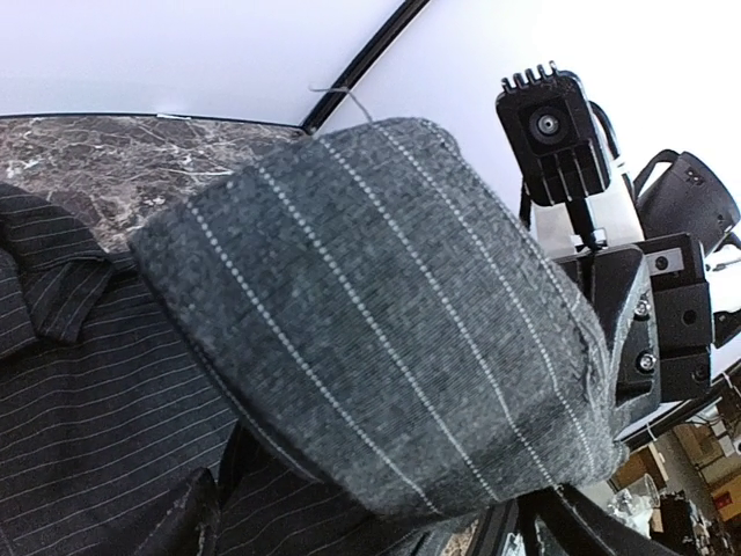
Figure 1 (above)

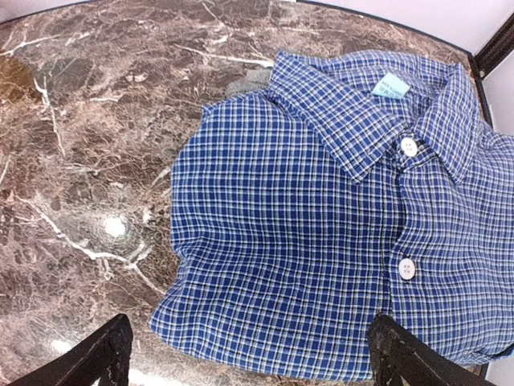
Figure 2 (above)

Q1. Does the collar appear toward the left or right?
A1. Right

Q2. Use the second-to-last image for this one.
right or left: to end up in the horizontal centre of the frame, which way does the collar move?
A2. Right

